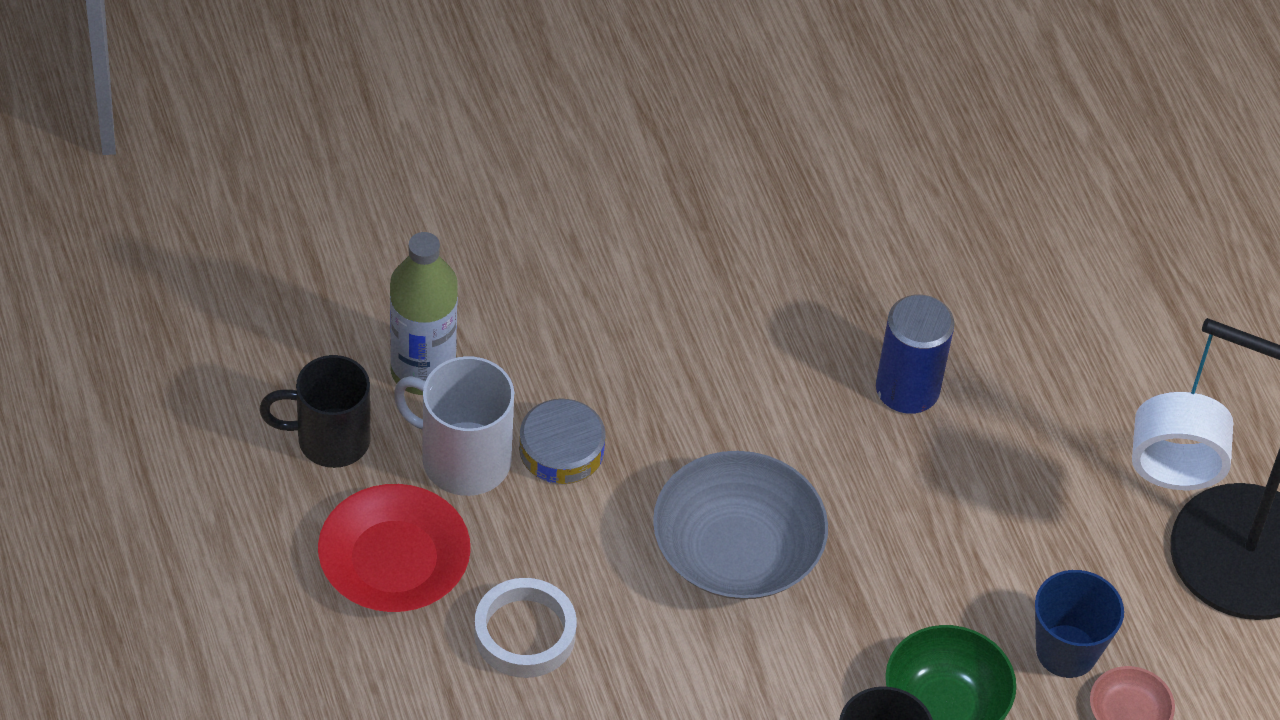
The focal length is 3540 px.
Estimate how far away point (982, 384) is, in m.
3.614
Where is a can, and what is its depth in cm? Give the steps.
Location: (562, 441)
Opposite edges: (519, 441), (604, 441)
Span in the image = 604 - 519 = 85 px
Actual span ≈ 8.4 cm
Depth = focal length * actual span / span in the image = 3540 * 8.4 / 85 = 349.8 cm
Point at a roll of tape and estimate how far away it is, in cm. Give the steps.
Location: (1182, 424)
Opposite edges: (1134, 438), (1231, 443)
Span in the image = sqrt((1231 - 1134)^2 + (443 - 438)^2) = 97 px
Actual span ≈ 9.0 cm
Depth = focal length * actual span / span in the image = 3540 * 9.0 / 97 = 328.5 cm
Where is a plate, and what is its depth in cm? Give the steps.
Location: (394, 547)
Opposite edges: (318, 548), (470, 548)
Span in the image = 470 - 318 = 152 px
Actual span ≈ 14.7 cm
Depth = focal length * actual span / span in the image = 3540 * 14.7 / 152 = 342.4 cm
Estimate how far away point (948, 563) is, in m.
3.485
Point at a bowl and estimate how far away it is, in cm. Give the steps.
Location: (740, 524)
Opposite edges: (654, 525), (827, 525)
Span in the image = 827 - 654 = 173 px
Actual span ≈ 16.9 cm
Depth = focal length * actual span / span in the image = 3540 * 16.9 / 173 = 345.8 cm
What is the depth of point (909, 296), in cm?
352.2
